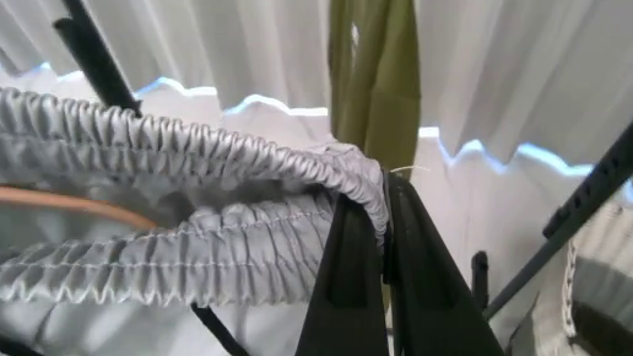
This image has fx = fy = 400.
The distance from the camera to point x=533, y=91 is 105.1 cm.
Comparing how far point x=578, y=271 and point x=521, y=253 are from the camera, the nearer is point x=578, y=271.
Point x=562, y=55 has a depth from the camera of 96.5 cm.
In camera coordinates, point x=589, y=231 has a depth of 70.7 cm.
From the lens, point x=525, y=248 is about 110.2 cm away.
